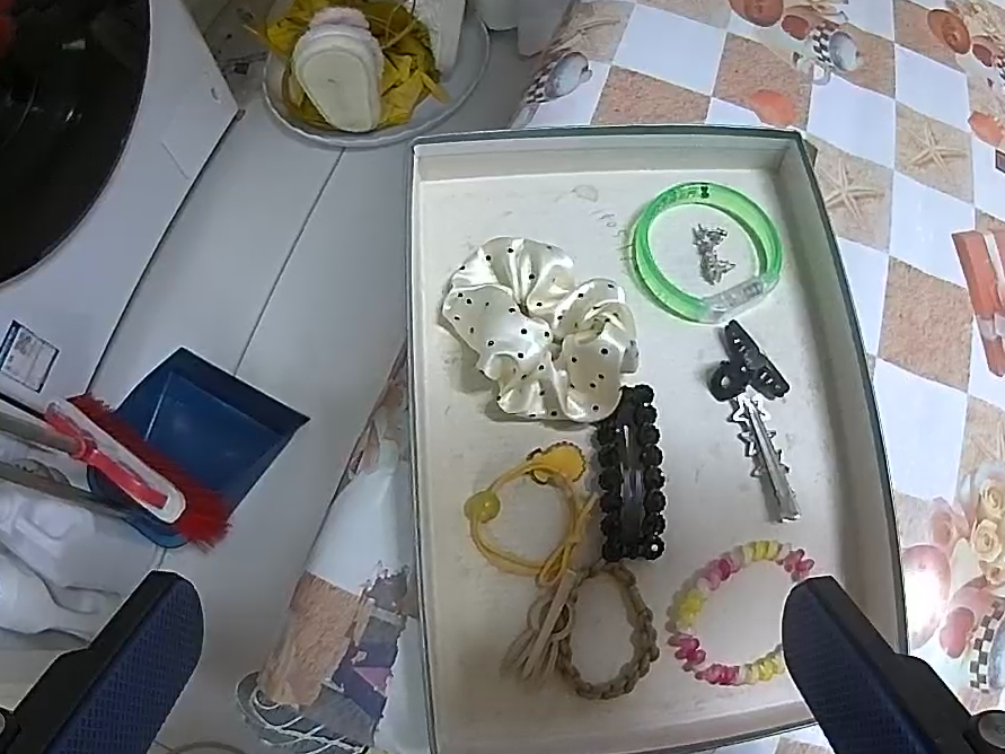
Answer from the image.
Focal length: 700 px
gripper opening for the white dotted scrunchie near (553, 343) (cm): 9.5
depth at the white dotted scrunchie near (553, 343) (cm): 30.1
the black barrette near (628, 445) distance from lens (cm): 30.9
